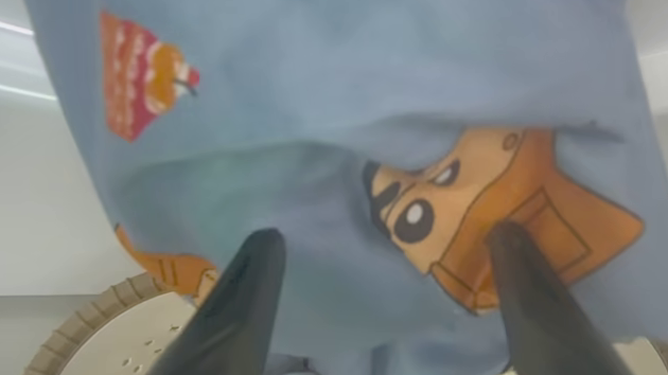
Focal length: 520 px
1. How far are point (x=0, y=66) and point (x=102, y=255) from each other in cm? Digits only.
15.5
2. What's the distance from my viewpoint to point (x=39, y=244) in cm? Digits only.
26.0
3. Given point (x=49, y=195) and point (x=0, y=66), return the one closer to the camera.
point (x=0, y=66)
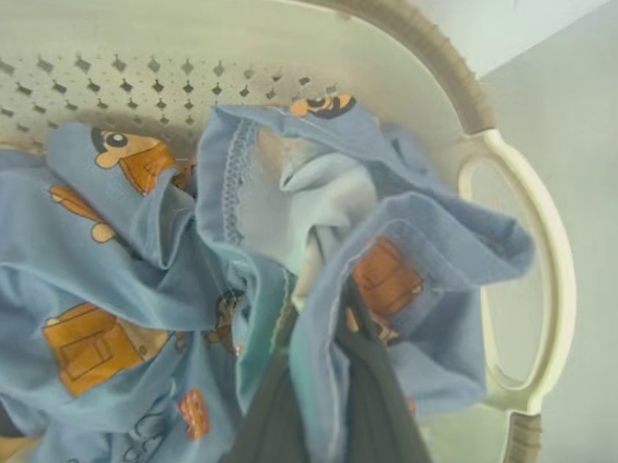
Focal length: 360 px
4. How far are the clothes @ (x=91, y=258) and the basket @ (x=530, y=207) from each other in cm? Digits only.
17.5
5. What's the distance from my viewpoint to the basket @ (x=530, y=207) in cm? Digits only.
12.6
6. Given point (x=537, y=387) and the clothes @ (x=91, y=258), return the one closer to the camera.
point (x=537, y=387)
